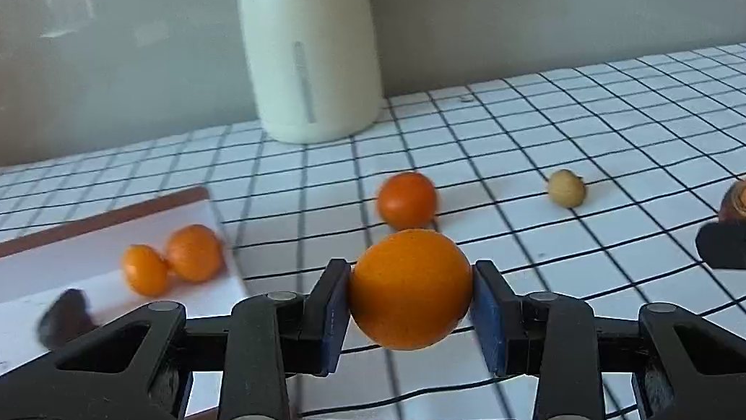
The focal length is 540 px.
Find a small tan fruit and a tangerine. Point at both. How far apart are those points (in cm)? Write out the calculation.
Small tan fruit: at (566, 188), depth ~ 36.5 cm
Tangerine: at (407, 199), depth ~ 36.0 cm
Difference across the image ~ 11.1 cm
Depth difference = 36.5 - 36.0 = 0.5 cm
Total distance = sqrt(difference across the image**2 + depth difference**2) = sqrt(11.1**2 + 0.5**2) = 11.1 cm
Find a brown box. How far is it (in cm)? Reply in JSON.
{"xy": [33, 243], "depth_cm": 31.6}
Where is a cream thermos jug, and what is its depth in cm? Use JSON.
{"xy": [308, 6], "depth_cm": 48.9}
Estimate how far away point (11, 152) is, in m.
0.610
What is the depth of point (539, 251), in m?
0.334
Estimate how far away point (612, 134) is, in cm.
48.2
